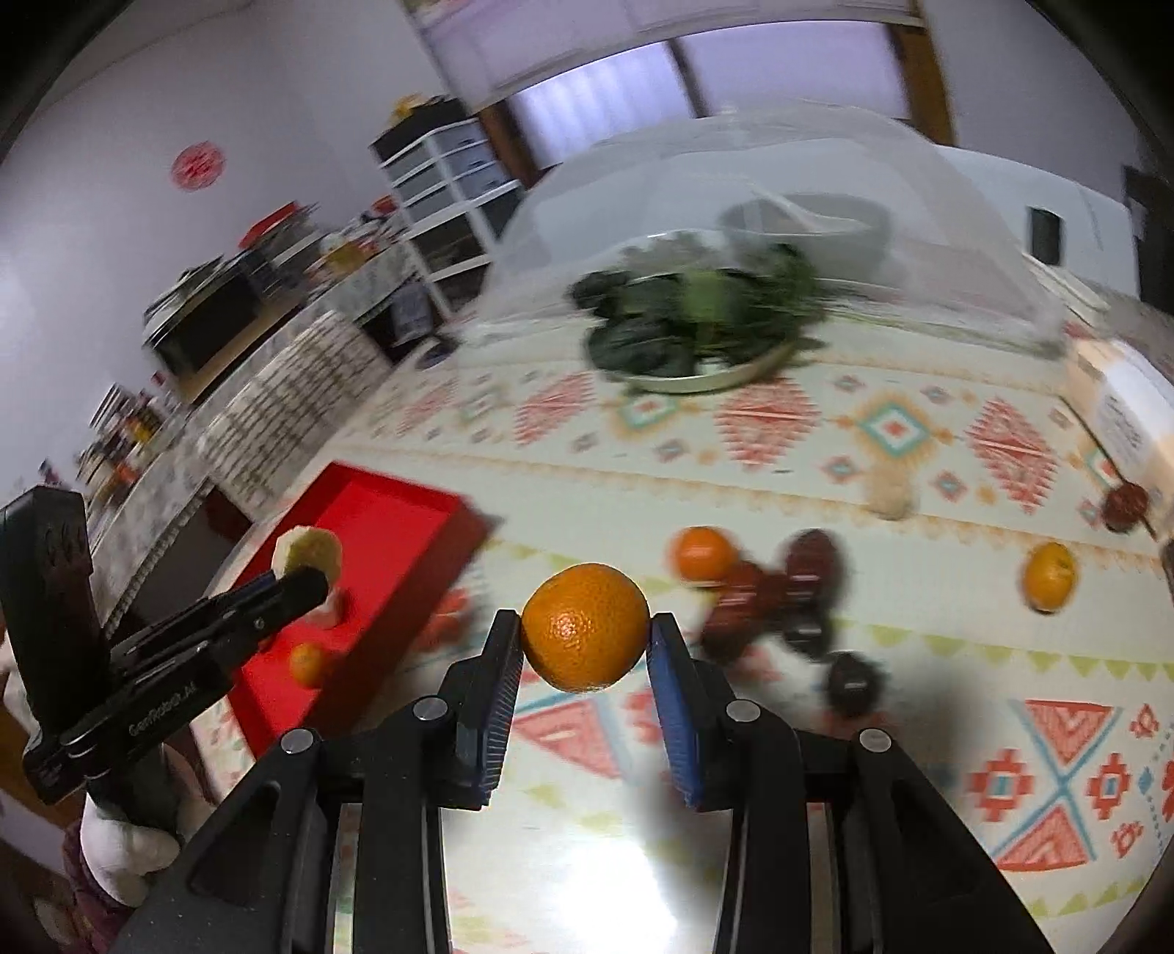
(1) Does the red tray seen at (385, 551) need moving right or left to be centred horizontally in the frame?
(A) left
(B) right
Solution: (B)
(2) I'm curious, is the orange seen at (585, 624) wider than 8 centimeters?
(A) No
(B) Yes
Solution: (A)
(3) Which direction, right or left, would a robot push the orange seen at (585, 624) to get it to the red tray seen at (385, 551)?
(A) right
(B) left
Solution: (B)
